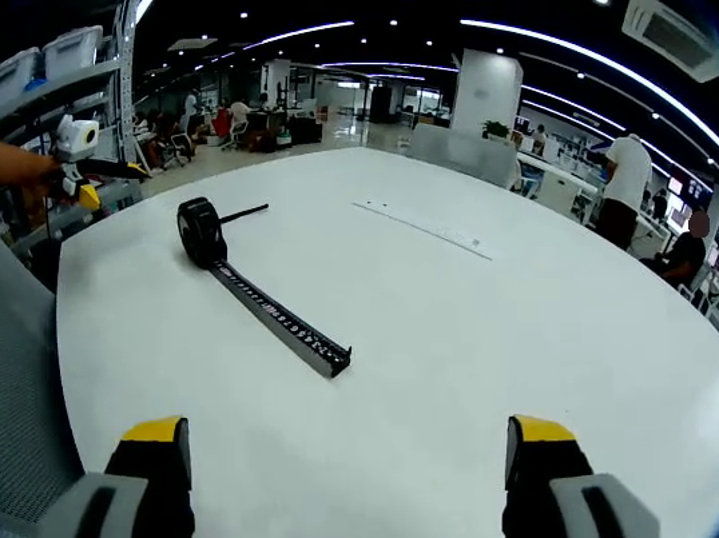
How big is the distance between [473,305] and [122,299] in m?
0.460

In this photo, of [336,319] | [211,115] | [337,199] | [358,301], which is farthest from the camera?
[211,115]

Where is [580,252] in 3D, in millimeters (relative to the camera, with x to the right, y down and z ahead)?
(561, -52, 550)

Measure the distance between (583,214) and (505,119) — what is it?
3.741m

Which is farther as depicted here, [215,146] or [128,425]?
[215,146]

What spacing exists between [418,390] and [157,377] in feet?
0.797

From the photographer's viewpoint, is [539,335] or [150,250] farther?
[150,250]

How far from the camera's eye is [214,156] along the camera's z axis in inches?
164.72

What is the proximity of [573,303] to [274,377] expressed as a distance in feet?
1.482

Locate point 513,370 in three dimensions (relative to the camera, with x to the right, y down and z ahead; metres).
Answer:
(0.164, 0.104, 0.250)

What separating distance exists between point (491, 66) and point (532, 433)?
6768 millimetres

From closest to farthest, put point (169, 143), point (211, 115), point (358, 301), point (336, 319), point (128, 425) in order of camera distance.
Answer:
point (128, 425), point (336, 319), point (358, 301), point (169, 143), point (211, 115)

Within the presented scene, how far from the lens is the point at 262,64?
16.251 ft

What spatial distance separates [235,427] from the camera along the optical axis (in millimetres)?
177

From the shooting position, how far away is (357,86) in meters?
5.564

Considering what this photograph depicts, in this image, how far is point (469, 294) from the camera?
35.3 cm

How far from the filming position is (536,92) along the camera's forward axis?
179.67 inches

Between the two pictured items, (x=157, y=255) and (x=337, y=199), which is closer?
(x=157, y=255)

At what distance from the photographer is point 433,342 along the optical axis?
27.7 cm

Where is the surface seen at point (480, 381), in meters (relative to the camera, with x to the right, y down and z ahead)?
(0.118, 0.106, 0.237)

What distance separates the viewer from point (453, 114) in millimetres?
5240

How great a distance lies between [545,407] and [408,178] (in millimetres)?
731

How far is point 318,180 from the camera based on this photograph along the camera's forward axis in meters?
0.700
